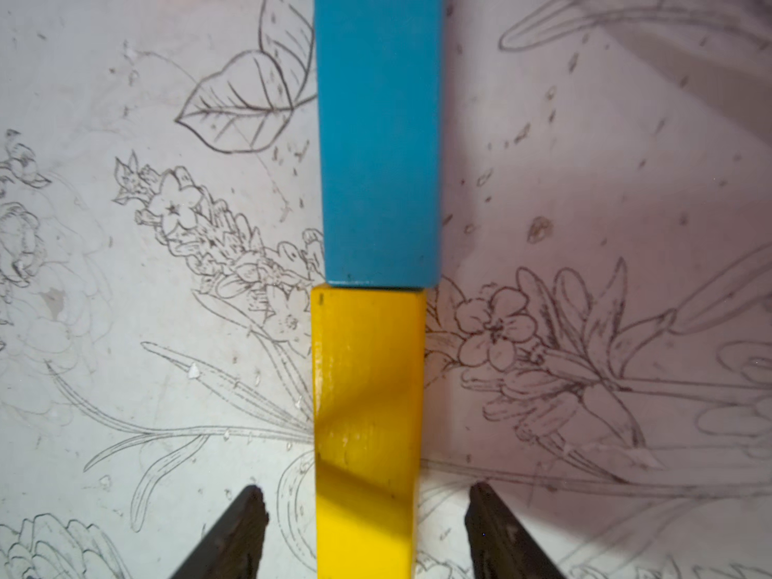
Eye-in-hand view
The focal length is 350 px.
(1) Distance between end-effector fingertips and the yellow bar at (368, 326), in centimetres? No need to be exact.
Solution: The yellow bar at (368, 326) is 5 centimetres away.
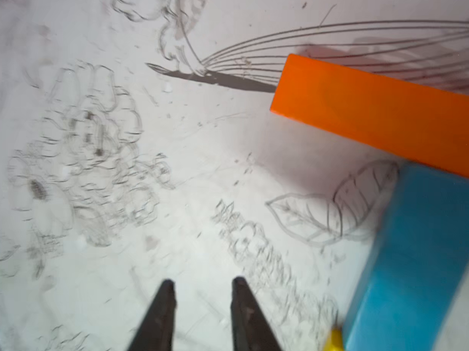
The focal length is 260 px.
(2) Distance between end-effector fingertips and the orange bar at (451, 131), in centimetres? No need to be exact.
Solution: The orange bar at (451, 131) is 11 centimetres away.
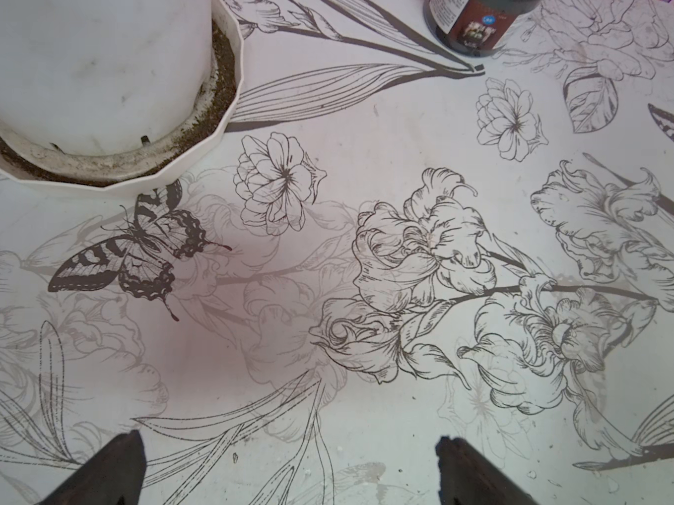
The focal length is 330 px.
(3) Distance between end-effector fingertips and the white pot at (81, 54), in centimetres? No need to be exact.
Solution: The white pot at (81, 54) is 15 centimetres away.
